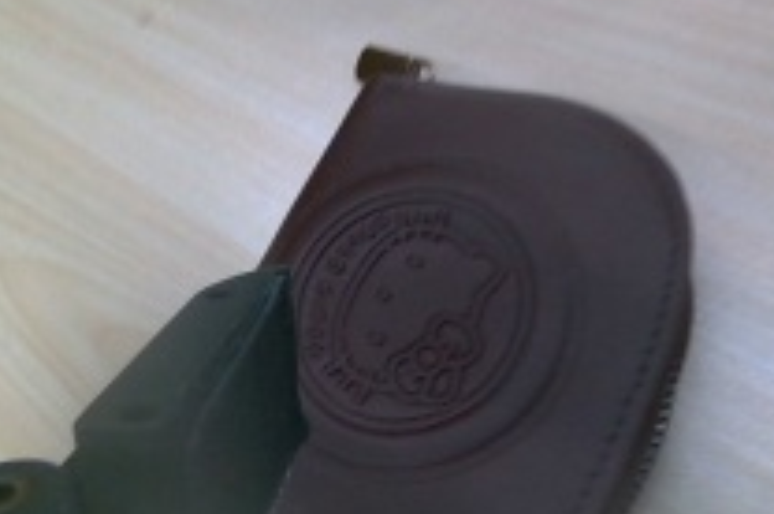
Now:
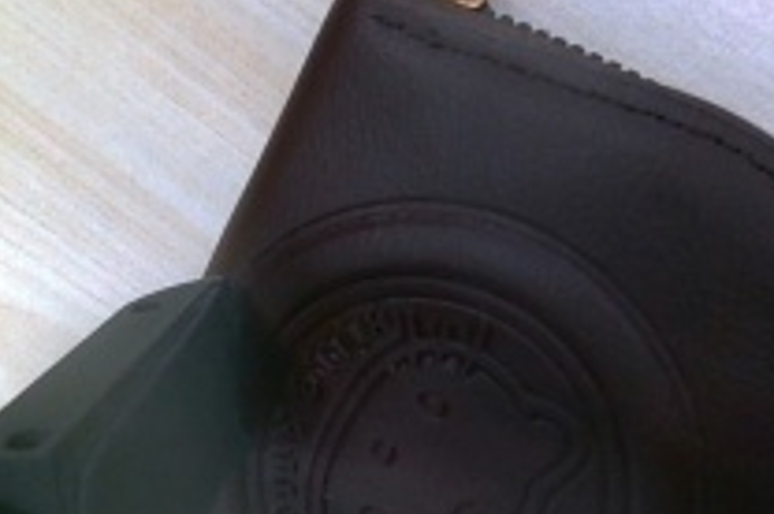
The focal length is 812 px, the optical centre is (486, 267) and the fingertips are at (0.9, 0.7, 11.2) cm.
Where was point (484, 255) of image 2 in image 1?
[444, 177]
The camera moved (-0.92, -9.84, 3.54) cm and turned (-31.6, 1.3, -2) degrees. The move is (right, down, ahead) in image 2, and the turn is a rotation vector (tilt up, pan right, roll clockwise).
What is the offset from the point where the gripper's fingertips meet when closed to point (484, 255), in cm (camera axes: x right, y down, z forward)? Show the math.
Same point in image 1: (444, 177)
Lens distortion: small
Corrected for the turn = (444, 177) rotated by (31.6, -1.3, 2) degrees = (425, -369)
Shift in y = -369 - 255 = -624 px
Pixels from centre = -369 - 267 = -636 px
Depth = (focal length · move down - pixels from centre · move ahead) / shift = (812 · (-9.84) - (-636) · 3.54) / (-624) = (-7990.08 - (-2251.44)) / (-624) = -5738.64 / (-624) = 9.2 cm
Right of the camera = (x - centre x) · depth / focal length = (484 - 486) · 9.2 / 812 = 0.0 cm
Down from the camera = (y - centre y) · depth / focal length = (255 - 267) · 9.2 / 812 = -0.1 cm
Offset = (right, down, depth) - fingertips = (0.0, -0.1, 9.2) - (0.9, 0.7, 11.2) = (-0.9, -0.8, -2.0) cm
If I closed now, would that point be between the fingertips? maybe
